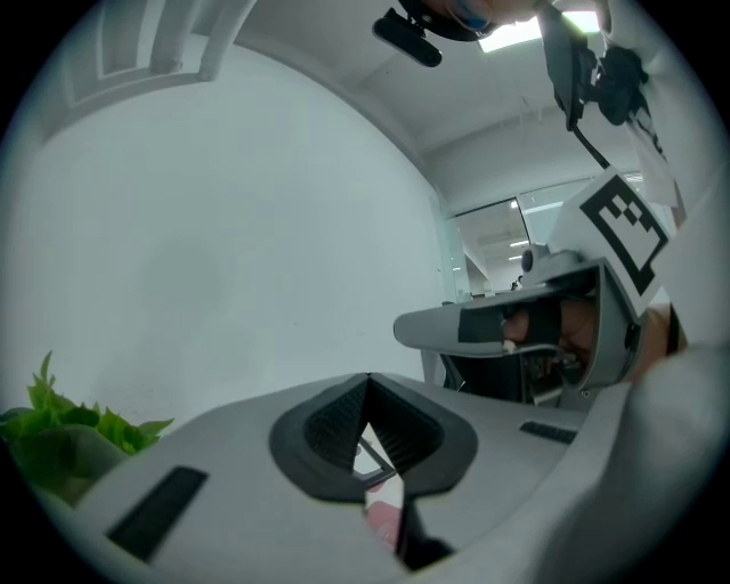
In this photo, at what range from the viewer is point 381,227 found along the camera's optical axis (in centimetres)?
88.7

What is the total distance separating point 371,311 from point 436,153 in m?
2.566

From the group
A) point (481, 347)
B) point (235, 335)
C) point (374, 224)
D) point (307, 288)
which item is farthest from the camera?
point (374, 224)

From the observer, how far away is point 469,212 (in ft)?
6.948

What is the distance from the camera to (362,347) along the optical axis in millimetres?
652

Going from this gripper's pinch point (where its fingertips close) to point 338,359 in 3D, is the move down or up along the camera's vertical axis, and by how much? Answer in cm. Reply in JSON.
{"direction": "down", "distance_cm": 18.4}

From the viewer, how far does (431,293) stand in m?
1.227

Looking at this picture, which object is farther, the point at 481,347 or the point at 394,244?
the point at 394,244

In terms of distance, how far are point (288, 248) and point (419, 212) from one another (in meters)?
1.198

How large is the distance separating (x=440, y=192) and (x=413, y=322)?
8.946ft

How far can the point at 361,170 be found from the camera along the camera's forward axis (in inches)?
32.90

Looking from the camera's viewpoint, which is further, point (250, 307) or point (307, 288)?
point (307, 288)

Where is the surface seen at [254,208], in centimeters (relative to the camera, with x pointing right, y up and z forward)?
(-31.7, 23.8, 41.8)

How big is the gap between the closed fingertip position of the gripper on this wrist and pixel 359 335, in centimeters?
55.7

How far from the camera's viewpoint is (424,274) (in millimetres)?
1192

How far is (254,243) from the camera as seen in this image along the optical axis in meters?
0.411

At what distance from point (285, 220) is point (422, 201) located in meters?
1.381

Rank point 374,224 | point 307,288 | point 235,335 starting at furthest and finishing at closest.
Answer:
point 374,224
point 307,288
point 235,335

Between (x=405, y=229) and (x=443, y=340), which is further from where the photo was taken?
(x=405, y=229)

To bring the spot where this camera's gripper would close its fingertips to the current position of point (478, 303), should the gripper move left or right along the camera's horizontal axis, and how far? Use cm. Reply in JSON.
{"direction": "right", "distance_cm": 5.9}

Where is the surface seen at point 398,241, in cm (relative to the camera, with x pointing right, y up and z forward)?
(20.0, 29.8, 99.8)

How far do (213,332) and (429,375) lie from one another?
1172mm

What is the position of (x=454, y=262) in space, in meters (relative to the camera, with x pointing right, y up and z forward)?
(0.980, 0.306, 1.751)

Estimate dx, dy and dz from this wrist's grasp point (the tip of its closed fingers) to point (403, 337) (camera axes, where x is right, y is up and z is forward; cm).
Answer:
(2.1, 1.8, 1.7)

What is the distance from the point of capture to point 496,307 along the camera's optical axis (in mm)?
82

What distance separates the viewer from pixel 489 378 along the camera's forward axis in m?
0.111

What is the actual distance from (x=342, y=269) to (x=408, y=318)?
0.536m
